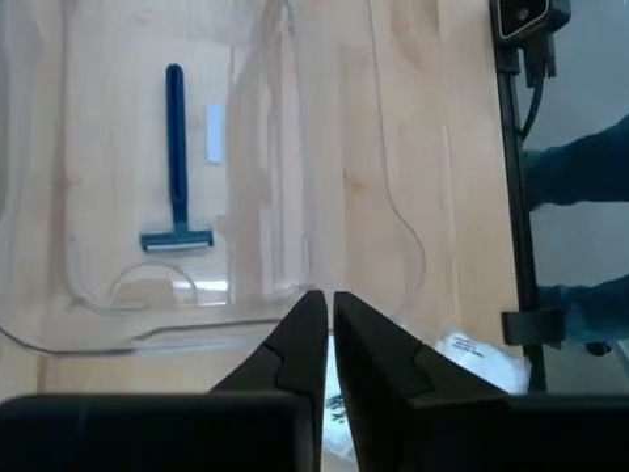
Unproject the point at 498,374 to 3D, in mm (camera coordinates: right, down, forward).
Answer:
(124, 94, 292)

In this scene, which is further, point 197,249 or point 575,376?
point 575,376

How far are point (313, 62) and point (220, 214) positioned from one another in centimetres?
13.4

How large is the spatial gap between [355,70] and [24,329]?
27.7 cm

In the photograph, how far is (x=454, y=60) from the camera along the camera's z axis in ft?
1.193

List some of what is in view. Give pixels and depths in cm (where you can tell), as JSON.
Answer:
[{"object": "blue razor", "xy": [173, 157], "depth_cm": 25.3}, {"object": "white packet", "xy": [475, 361]}]

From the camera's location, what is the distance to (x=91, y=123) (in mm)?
245

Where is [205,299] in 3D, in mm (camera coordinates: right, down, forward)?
(-67, 39, 256)

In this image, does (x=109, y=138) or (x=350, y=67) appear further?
(x=350, y=67)

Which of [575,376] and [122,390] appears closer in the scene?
[122,390]

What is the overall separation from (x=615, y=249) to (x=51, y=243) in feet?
5.436

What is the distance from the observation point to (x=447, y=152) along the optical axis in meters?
0.346

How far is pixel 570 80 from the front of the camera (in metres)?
1.666

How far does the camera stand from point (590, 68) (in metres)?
1.722

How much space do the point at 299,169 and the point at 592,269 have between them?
142.3cm

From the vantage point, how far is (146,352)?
23.9cm

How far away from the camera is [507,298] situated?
34.7 centimetres

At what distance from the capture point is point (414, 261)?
318mm
